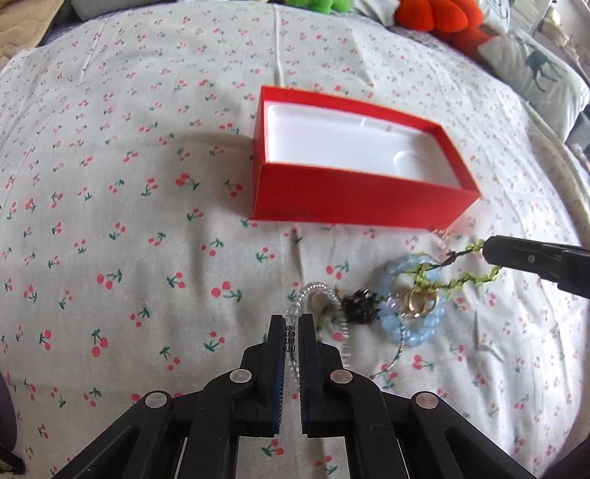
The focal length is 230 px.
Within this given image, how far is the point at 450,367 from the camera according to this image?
161mm

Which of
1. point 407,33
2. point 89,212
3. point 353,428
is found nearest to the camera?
point 353,428

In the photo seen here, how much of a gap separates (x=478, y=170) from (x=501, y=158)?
10.7cm

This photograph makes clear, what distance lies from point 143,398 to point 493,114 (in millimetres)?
636

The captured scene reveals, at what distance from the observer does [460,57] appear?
0.52 m

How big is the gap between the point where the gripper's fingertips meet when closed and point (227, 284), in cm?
5.4

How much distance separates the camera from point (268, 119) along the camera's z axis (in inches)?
7.48

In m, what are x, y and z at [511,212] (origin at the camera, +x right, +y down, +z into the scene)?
(0.277, -0.045, 0.265)

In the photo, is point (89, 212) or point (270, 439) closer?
point (270, 439)

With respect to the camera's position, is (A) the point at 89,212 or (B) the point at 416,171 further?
(B) the point at 416,171

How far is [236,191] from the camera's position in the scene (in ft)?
0.65

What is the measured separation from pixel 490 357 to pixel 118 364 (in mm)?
268

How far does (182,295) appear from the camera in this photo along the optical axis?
0.15 meters

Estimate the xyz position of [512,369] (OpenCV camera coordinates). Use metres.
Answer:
(0.188, 0.105, 0.161)

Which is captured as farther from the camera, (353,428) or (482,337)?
(482,337)

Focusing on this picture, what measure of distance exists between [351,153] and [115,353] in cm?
21.6

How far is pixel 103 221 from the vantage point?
6.33 inches

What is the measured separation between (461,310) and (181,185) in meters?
0.24

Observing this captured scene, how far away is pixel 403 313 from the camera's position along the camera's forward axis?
7.11 inches

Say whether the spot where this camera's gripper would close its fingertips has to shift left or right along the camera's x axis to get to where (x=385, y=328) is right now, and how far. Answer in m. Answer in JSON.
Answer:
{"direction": "right", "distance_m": 0.062}

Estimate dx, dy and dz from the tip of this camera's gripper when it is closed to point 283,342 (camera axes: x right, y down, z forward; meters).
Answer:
(-0.004, 0.000, -0.035)

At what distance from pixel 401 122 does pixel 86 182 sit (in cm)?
28.4

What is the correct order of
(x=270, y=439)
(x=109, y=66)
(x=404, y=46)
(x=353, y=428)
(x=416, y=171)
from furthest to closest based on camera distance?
(x=404, y=46)
(x=109, y=66)
(x=416, y=171)
(x=270, y=439)
(x=353, y=428)

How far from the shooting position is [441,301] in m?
0.19

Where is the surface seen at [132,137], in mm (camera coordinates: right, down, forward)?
(-149, -102, 202)

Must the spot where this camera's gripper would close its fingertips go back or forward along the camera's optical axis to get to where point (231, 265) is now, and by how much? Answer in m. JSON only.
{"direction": "forward", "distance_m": 0.038}

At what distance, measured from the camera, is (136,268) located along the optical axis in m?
0.15
